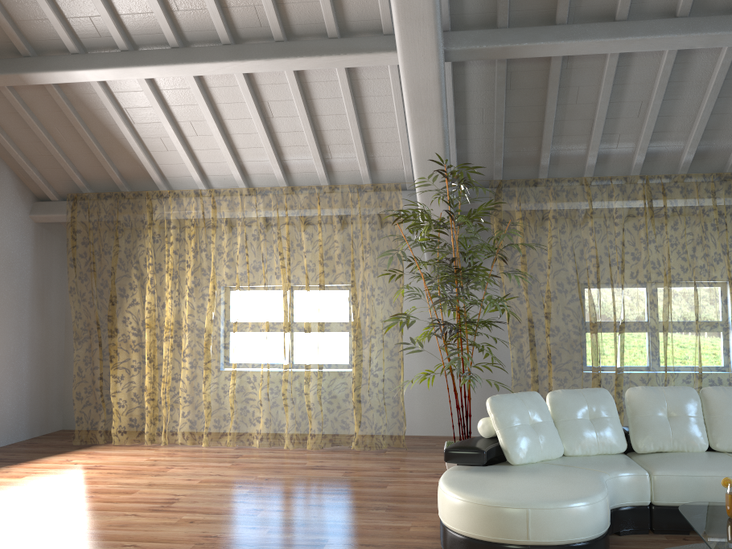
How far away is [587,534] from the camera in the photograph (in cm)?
352

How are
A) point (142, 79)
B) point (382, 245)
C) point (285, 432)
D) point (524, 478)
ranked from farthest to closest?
point (382, 245) → point (285, 432) → point (142, 79) → point (524, 478)

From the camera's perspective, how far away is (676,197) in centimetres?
1155

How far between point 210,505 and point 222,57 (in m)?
3.32

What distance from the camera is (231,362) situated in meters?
15.6

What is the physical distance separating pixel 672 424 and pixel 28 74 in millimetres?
5485

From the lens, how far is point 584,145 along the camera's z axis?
6472mm

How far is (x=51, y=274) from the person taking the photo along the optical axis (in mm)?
8053

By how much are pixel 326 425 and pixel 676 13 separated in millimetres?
10752

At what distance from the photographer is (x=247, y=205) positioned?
607 inches

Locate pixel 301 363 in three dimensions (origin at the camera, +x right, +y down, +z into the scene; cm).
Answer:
(-133, 184, 1476)

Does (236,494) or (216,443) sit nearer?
(236,494)

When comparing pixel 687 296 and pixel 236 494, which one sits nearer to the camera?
pixel 236 494

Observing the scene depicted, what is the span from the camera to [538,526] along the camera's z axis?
3471mm

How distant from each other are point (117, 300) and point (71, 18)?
12.0 meters

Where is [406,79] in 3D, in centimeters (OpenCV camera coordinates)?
(29, -140, 511)

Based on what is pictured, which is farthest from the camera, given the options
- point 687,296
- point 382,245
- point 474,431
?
point 382,245

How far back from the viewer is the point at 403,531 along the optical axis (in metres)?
4.27

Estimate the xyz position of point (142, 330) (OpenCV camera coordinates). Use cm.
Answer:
(-514, 129, 1653)

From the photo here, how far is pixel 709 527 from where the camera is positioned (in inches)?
129

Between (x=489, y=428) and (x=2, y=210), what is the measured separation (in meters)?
5.48

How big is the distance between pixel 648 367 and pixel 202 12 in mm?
8119

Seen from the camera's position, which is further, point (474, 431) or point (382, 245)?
point (382, 245)
